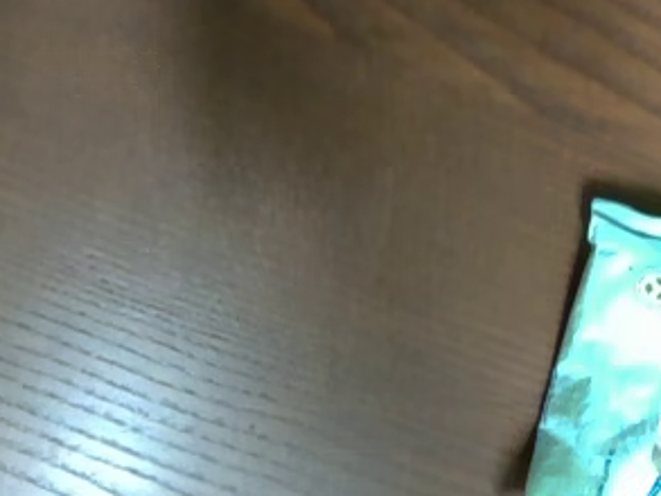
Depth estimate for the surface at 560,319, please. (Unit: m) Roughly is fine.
Approx. 0.27m
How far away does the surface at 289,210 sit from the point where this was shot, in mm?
Approx. 255mm
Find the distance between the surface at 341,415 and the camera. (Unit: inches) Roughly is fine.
Approx. 10in
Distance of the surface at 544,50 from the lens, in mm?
Approx. 260mm
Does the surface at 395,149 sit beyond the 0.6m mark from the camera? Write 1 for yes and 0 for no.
0
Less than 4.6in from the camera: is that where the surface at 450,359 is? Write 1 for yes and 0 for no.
0
